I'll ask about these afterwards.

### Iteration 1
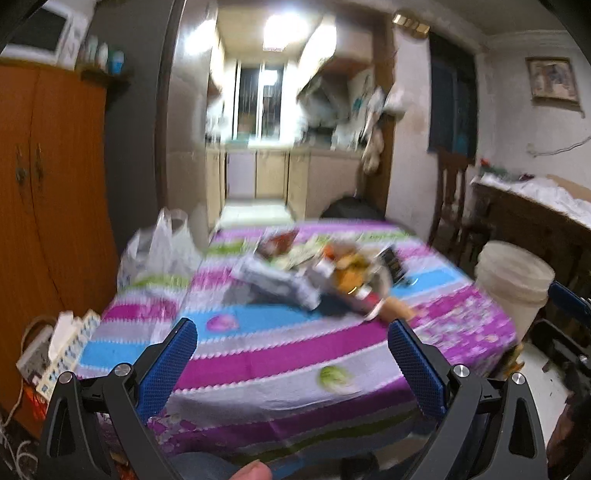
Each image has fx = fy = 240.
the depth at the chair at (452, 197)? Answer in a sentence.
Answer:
The distance from the camera to the chair at (452, 197) comes out to 68.0 in.
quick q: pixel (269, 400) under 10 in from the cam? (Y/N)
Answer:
Y.

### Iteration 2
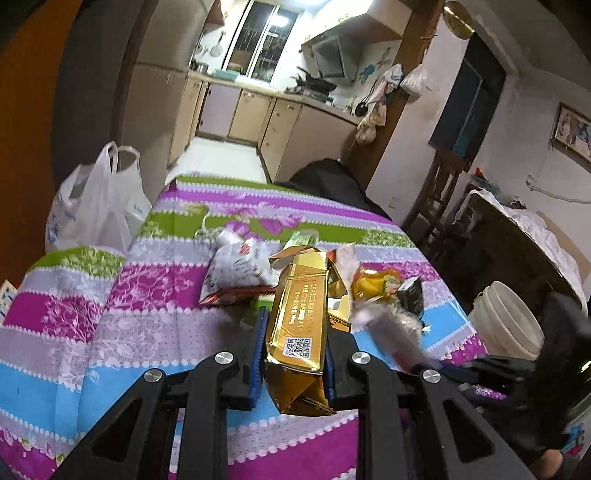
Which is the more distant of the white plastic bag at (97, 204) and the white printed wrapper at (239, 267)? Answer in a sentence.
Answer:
Comparing the white printed wrapper at (239, 267) and the white plastic bag at (97, 204), the more distant object is the white plastic bag.

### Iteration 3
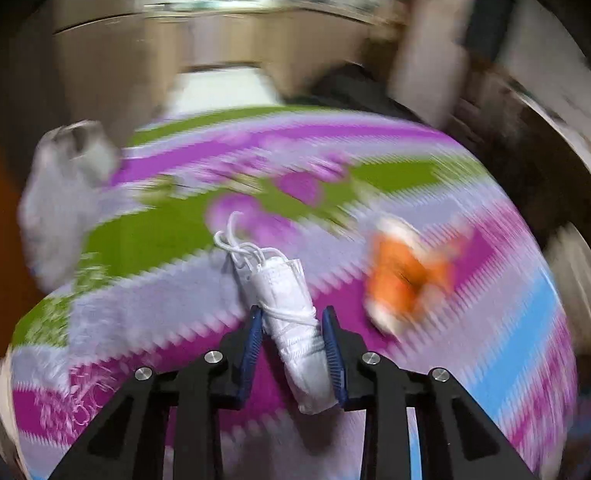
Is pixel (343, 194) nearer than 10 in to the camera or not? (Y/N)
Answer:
Y.

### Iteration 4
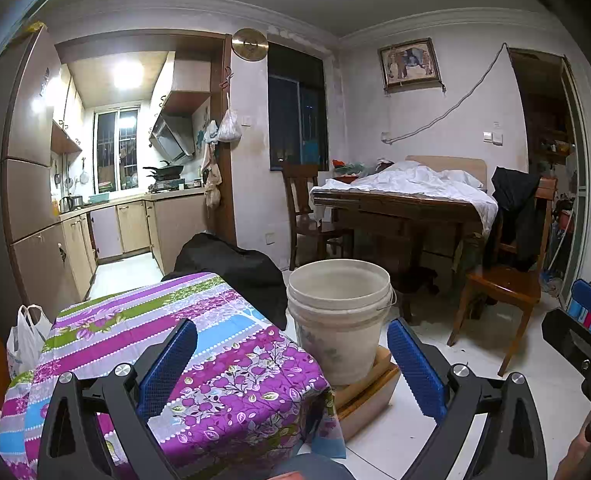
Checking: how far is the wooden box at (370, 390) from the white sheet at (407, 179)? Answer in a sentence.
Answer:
The wooden box at (370, 390) and the white sheet at (407, 179) are 43.5 in apart.
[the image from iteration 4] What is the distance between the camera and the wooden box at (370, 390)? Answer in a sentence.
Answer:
Looking through the camera, the wooden box at (370, 390) is about 21.3 in away.
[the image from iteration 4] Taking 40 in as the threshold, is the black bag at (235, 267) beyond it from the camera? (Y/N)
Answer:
Y.
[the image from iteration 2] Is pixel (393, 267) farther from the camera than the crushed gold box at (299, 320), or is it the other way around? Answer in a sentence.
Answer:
Of pixel (393, 267) and the crushed gold box at (299, 320), the more remote from the camera is pixel (393, 267).
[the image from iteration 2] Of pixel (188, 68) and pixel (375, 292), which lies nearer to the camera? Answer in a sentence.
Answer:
In the depth comparison of pixel (188, 68) and pixel (375, 292), the closer one is pixel (375, 292).
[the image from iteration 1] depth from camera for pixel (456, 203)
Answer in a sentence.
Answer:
From the lens, pixel (456, 203) is about 69.4 in away.
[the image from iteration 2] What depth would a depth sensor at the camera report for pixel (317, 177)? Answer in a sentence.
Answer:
The scene depth at pixel (317, 177) is 56.5 in.
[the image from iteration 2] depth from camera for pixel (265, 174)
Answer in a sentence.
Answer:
Relative to the camera, pixel (265, 174) sits at a depth of 85.8 in.
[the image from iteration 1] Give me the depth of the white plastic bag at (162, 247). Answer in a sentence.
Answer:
The camera sees the white plastic bag at (162, 247) at a depth of 26.6 in.
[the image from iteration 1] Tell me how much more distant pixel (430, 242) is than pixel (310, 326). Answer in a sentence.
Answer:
Measured from the camera, pixel (430, 242) sits behind pixel (310, 326) by 61.2 in.
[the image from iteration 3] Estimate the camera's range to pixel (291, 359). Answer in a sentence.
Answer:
The distance from the camera to pixel (291, 359) is 4.0 in.
